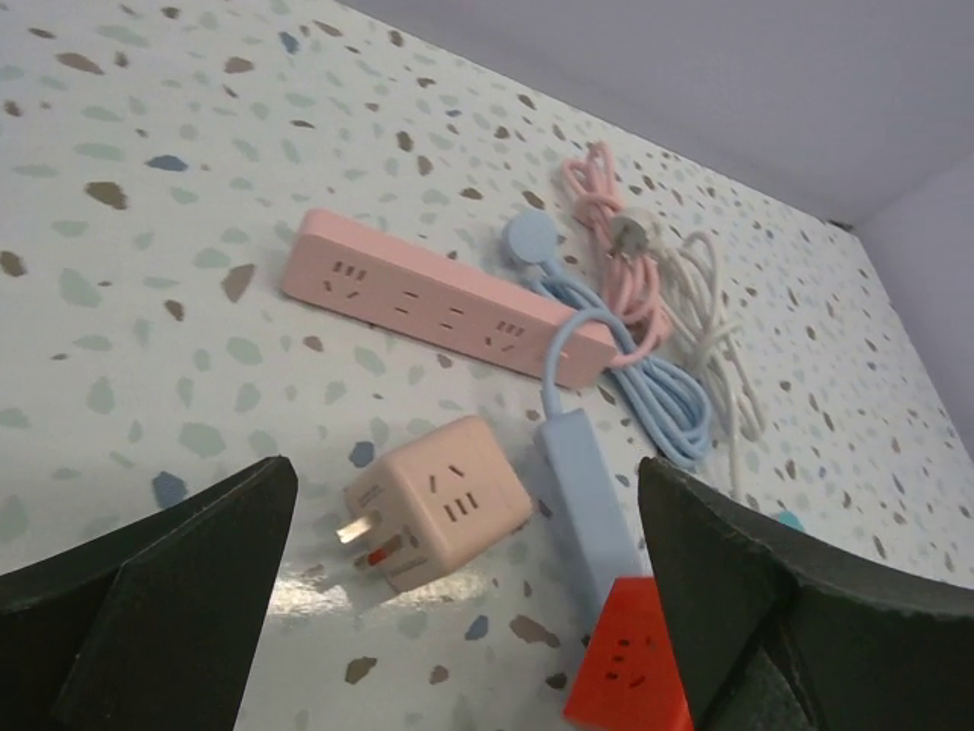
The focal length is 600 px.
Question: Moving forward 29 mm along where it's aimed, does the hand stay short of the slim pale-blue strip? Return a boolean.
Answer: True

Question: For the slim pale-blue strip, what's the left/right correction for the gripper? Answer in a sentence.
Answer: The arm's lateral step to align the jaws with the slim pale-blue strip is 54 mm to the right.

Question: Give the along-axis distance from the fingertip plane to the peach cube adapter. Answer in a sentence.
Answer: The remaining forward travel before the fingers are even with the peach cube adapter is 45 mm.

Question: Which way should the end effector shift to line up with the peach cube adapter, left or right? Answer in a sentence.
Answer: The side of the gripper that the peach cube adapter is on is the left.

